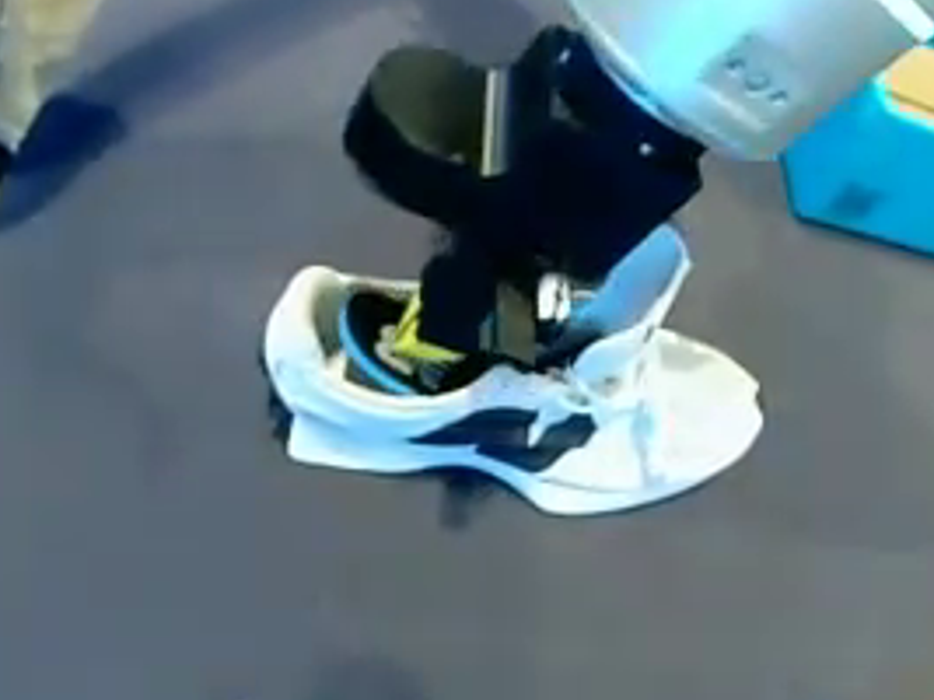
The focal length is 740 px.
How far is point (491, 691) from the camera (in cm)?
40.2
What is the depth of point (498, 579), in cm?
42.4
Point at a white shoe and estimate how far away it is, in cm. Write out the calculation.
Location: (624, 425)
Edge pixels: (284, 409), (732, 360)
Span in pixels = sqrt((732 - 284)**2 + (409 - 360)**2) = 451 px
Real span ~ 26.2 cm
Distance = focal length * real span / span in pixels = 740 * 26.2 / 451 = 43.0 cm
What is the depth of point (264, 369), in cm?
43.6
